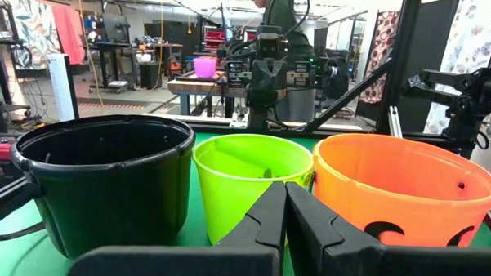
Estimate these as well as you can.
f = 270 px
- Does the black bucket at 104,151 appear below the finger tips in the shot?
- No.
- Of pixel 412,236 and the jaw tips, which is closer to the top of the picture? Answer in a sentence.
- The jaw tips are closer to the top edge than pixel 412,236.
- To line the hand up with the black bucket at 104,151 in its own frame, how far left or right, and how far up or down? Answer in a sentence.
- Move the gripper 23.4 cm to the left and 7.3 cm down.
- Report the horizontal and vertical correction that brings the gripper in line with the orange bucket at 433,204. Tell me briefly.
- Just 11.9 cm to the right and 5.2 cm down.
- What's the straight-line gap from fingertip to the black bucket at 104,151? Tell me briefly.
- 34.9 cm, roughly.
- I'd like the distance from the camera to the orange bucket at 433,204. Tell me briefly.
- It's roughly 20.0 cm from the lens.
